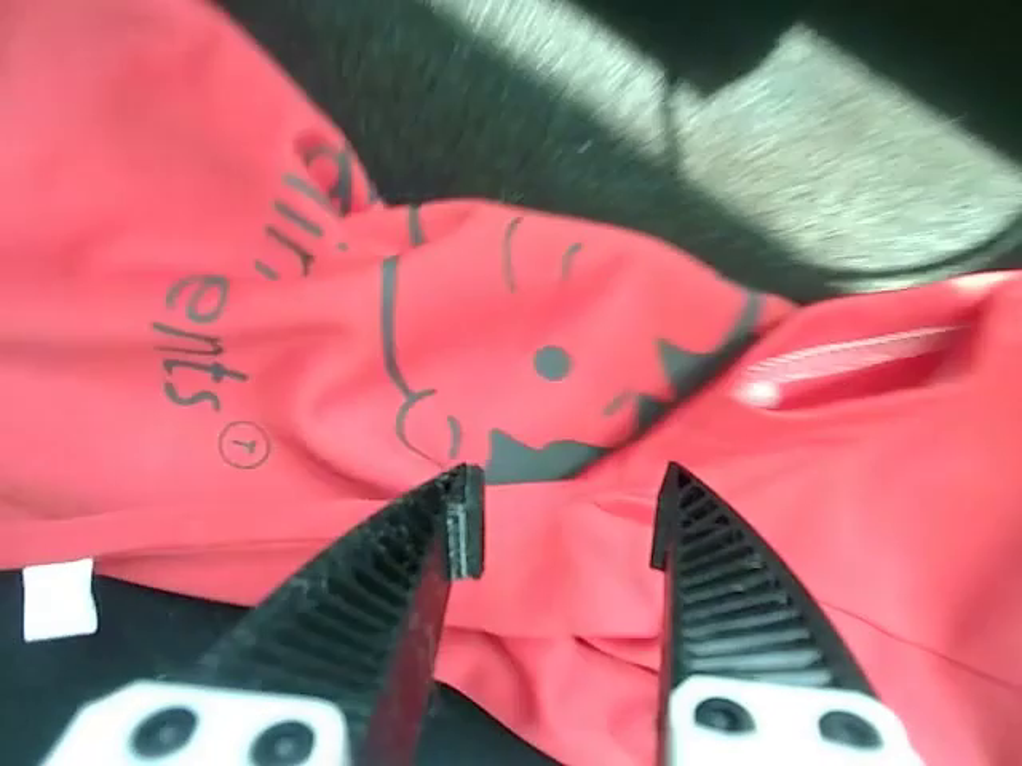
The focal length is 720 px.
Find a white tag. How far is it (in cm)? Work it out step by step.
Position in the image: (58, 589)
Edges: (24, 604), (92, 597)
Apparent size = √((92 − 24)² + (604 − 597)²) = 68 px
Actual size ≈ 1.6 cm
Distance from the camera = focal length × actual size ÷ apparent size = 720 × 1.6 ÷ 68 = 16.9 cm
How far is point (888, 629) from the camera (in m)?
0.168
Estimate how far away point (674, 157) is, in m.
0.167
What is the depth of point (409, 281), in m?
0.159
